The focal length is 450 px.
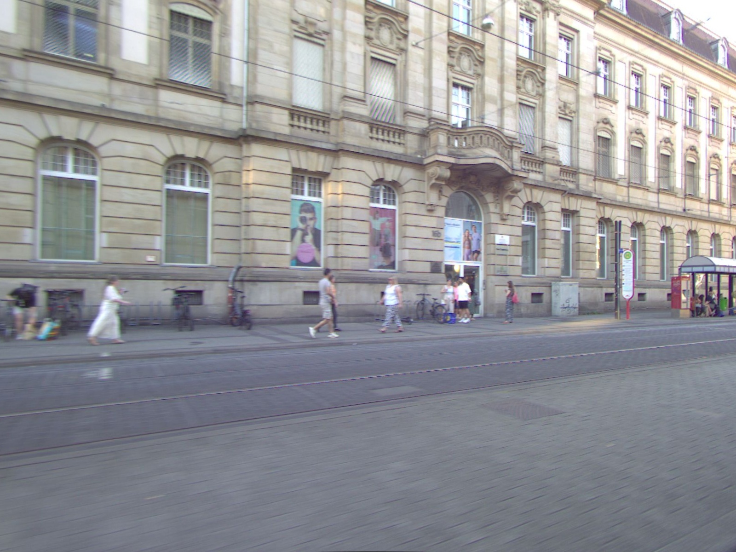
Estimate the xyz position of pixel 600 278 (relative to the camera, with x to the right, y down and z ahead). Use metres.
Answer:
(13.66, 0.14, 26.33)

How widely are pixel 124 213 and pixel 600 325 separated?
16.2 metres

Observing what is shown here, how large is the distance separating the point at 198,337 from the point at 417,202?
10.9m

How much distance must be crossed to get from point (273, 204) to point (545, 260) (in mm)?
14107

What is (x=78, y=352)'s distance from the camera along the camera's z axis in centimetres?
839

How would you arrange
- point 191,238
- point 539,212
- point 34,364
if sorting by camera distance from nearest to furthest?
point 34,364, point 191,238, point 539,212

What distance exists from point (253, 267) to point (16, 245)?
6583mm

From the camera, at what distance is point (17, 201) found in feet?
42.7

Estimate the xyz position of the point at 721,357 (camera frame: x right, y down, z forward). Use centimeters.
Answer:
(652, 145, 824)

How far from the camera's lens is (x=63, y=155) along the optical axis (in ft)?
46.5

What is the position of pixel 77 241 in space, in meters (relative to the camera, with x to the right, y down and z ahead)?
(-9.08, -1.05, 14.31)

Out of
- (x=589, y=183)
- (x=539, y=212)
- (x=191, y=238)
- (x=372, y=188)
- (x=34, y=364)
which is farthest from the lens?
(x=589, y=183)

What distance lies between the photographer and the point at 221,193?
51.8 ft

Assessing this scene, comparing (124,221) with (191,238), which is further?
(191,238)

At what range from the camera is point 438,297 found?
62.3 ft

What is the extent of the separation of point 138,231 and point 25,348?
20.8ft

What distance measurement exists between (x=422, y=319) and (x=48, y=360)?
12.0m

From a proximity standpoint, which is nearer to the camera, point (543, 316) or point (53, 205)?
point (53, 205)

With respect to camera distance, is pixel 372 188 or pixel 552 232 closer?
pixel 372 188

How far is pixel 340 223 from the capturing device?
17073mm

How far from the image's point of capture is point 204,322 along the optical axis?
14.8 metres

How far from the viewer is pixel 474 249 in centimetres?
2106

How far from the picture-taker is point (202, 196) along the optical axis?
642 inches
